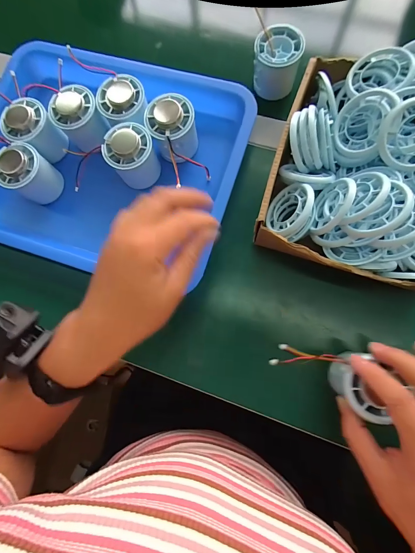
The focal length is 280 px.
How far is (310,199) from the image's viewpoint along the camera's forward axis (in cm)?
25.8

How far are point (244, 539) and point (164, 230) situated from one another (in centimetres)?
21.0

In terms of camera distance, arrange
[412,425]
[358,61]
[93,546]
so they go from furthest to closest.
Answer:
[358,61], [412,425], [93,546]

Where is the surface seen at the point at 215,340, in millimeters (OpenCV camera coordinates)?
(9, 74, 322)

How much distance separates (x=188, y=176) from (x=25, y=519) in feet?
1.074

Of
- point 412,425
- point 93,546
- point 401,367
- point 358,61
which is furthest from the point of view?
point 358,61

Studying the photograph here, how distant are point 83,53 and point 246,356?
0.395 meters

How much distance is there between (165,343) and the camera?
311 mm

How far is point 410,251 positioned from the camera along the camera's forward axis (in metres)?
0.236

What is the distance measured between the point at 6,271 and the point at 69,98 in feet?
1.077

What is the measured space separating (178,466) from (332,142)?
1.046 ft

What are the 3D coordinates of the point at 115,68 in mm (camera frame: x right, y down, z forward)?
(-107, -243, 326)

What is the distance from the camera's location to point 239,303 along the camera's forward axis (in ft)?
1.075

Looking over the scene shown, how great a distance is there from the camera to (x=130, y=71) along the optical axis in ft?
1.074

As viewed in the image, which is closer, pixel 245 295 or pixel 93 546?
pixel 93 546

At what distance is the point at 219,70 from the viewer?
1.251 feet

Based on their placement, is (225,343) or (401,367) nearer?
(401,367)

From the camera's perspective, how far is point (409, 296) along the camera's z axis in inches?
11.89

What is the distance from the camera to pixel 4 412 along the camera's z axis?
0.877 ft

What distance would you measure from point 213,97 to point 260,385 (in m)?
0.338

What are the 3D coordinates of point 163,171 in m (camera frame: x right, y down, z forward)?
(-0.056, -0.134, 0.354)

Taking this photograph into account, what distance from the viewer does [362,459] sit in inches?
9.17
